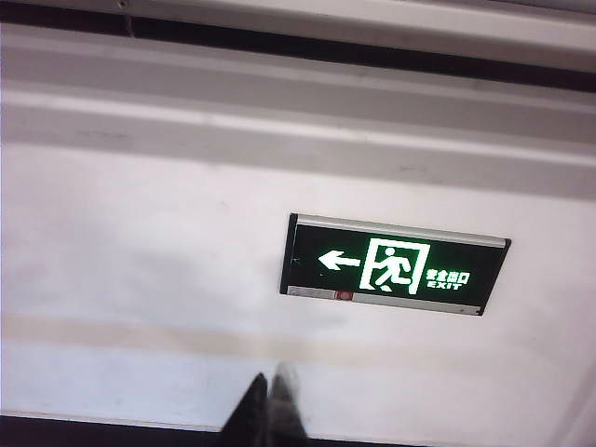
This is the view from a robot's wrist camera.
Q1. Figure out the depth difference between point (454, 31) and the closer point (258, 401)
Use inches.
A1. 6.7

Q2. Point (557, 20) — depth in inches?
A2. 10.1

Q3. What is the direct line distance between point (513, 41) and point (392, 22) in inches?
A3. 3.0

